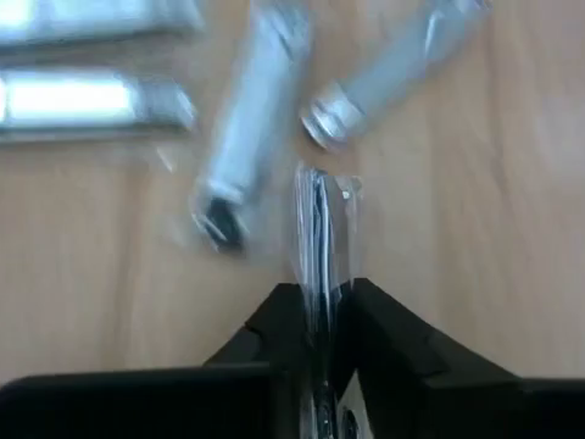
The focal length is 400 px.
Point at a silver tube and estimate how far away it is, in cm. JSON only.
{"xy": [355, 99], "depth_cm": 12.0}
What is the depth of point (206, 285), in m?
0.100
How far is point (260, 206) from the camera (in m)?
0.106
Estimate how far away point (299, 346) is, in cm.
6.9
